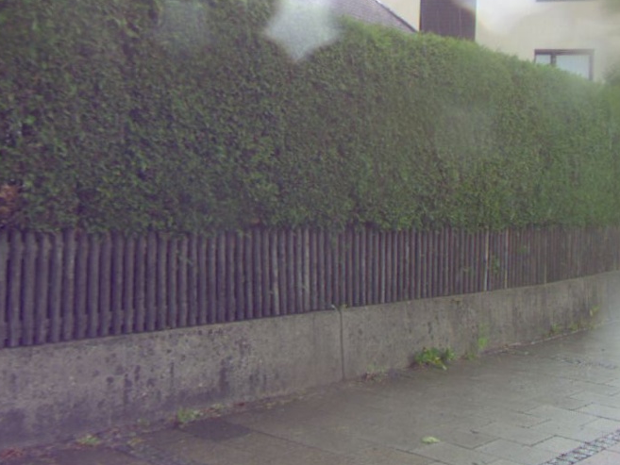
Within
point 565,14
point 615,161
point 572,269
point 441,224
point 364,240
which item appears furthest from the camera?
point 565,14

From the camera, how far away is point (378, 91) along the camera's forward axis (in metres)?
7.14

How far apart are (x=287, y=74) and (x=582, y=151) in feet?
16.8

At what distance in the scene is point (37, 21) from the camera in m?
4.59

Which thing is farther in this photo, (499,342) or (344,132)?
(499,342)

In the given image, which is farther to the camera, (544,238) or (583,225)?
(583,225)

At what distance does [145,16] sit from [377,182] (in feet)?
8.24

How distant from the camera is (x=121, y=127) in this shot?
5.11m

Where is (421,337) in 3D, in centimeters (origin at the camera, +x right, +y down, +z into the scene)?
(83, 79, 771)

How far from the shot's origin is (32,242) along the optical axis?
15.4ft

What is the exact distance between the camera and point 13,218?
4.56 m

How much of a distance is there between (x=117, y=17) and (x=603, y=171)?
7.40 metres

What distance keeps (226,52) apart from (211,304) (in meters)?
1.50

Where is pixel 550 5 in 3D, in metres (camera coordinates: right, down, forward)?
(7.55, -7.13, 32.44)

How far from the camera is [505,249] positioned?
30.0 ft

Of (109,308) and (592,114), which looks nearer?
(109,308)

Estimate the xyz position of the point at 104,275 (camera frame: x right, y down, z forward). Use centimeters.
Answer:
(-114, 24, 511)

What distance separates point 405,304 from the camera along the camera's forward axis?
24.9 feet

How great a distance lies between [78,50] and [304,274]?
2541mm

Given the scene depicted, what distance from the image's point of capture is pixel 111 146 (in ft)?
16.5

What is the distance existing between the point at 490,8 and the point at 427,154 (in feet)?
85.7

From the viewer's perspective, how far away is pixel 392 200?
7365 millimetres

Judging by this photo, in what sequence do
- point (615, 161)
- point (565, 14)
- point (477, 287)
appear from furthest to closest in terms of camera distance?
point (565, 14) > point (615, 161) > point (477, 287)
